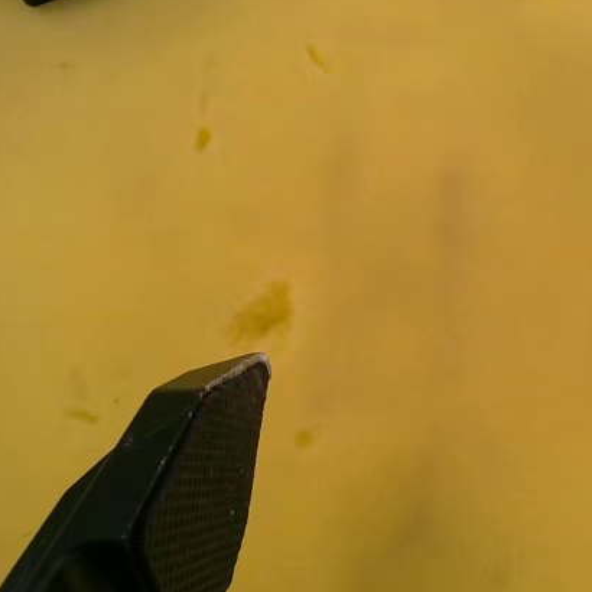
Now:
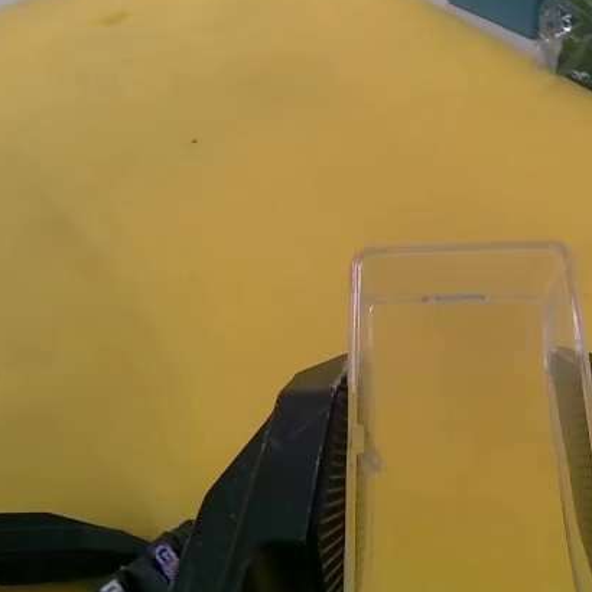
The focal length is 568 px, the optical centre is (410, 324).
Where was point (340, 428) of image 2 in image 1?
on the gripper
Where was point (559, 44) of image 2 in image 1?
out of view
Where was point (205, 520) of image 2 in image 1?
on the gripper
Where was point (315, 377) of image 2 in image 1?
on the gripper
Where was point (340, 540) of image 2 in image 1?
on the gripper
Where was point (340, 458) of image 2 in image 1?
on the gripper
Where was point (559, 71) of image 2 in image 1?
out of view
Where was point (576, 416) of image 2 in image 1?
on the gripper
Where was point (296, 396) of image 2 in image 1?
on the gripper
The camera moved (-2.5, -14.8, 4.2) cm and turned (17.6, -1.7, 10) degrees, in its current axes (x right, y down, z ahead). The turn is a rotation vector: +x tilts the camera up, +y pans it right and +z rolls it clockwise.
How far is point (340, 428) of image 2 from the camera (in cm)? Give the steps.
In image 1: it moves with the camera, so can't triangulate
Depth ≈ 7.6 cm
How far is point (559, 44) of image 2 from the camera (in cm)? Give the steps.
In image 1: out of view, so can't triangulate
Depth ≈ 36.1 cm
